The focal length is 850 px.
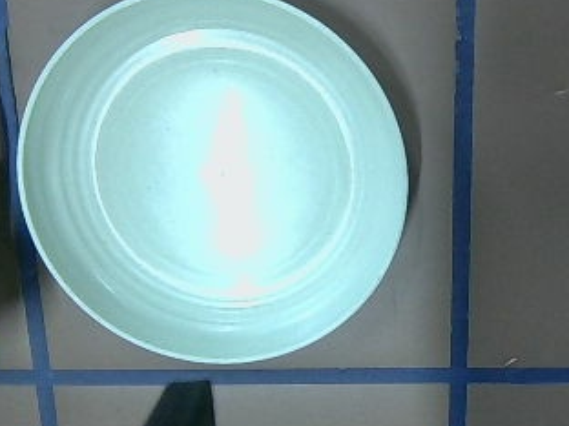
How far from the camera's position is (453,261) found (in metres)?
0.464

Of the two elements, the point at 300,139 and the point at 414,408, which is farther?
the point at 414,408

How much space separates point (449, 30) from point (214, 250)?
0.565 ft

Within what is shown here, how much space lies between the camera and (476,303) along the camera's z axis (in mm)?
469

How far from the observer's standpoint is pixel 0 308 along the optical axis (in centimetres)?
50.9

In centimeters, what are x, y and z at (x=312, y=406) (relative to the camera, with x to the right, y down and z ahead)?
(1.7, 11.3, 50.2)

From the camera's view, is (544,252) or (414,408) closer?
(544,252)

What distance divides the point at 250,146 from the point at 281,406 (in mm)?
157

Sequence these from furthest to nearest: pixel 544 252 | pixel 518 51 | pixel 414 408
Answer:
pixel 414 408, pixel 544 252, pixel 518 51

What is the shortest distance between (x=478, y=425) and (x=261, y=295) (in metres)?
0.149

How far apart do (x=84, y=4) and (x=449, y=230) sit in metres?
0.223

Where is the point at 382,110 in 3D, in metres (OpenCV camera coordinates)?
(0.048, -0.051, 0.423)

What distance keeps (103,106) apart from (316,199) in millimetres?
119

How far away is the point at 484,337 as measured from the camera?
1.557ft

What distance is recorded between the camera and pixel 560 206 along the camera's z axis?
44.6 centimetres

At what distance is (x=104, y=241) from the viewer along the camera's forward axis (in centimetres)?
47.5

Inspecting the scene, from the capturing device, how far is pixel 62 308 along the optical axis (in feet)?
1.653

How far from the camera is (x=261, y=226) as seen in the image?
46.4 centimetres

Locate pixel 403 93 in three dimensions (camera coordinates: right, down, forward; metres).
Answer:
(0.062, -0.062, 0.440)

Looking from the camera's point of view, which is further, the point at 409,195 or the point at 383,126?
the point at 409,195

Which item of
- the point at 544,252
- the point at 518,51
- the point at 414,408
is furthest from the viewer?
the point at 414,408

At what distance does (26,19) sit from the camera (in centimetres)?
45.8
